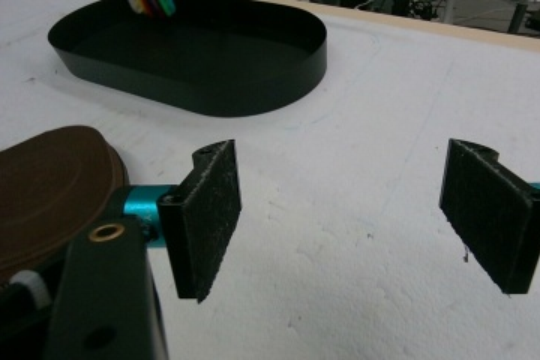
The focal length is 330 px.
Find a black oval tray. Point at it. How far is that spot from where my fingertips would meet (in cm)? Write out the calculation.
Where the fingertips would meet: pixel (340, 198), depth ≈ 11.2 cm
Black oval tray: pixel (230, 63), depth ≈ 32.0 cm
Forward = object depth - fingertip depth = 32.0 - 11.2 = 20.8 cm
Right of the fingertips ≈ -9.2 cm
Down from the fingertips ≈ -12.0 cm
Straight-line distance = sqrt(forward^2 + right^2 + down^2) = sqrt(20.8^2 + (-9.2)^2 + (-12.0)^2) = 25.7 cm
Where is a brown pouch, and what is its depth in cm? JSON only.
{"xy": [62, 170], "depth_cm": 19.4}
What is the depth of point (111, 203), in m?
0.08
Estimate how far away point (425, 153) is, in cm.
22.4
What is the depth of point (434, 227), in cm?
18.5
